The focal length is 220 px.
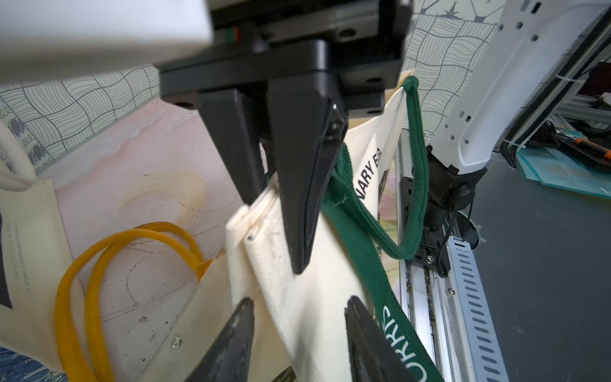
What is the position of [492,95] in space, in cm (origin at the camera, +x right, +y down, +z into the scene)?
(20.1, -9.7, 24.1)

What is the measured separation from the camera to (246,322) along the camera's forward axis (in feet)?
0.274

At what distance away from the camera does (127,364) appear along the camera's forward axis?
0.859 feet

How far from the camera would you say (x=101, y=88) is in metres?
0.526

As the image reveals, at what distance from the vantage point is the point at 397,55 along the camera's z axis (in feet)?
0.271

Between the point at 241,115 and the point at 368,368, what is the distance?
89 millimetres

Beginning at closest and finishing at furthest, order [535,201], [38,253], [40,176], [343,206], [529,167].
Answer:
[343,206] → [38,253] → [40,176] → [535,201] → [529,167]

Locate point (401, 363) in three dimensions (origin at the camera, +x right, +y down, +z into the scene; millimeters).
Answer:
(27, 45, 64)

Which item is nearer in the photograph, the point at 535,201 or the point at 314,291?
the point at 314,291

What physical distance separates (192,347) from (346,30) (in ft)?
1.109

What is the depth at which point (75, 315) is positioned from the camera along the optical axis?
0.278 m

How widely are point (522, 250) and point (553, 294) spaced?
0.070 metres

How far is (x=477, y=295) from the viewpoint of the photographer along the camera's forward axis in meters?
0.356

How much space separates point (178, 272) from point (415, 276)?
0.372 m

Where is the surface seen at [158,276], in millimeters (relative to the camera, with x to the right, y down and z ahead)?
(-219, 119, 328)

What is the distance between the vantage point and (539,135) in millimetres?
642

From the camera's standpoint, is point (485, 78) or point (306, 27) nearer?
point (306, 27)

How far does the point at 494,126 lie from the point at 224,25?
0.308m

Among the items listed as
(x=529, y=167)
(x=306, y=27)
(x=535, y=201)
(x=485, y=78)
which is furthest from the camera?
(x=529, y=167)

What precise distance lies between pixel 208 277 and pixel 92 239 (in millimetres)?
212

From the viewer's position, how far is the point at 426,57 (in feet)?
1.715

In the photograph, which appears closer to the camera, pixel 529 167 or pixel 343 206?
pixel 343 206

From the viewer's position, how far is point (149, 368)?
25.1 cm
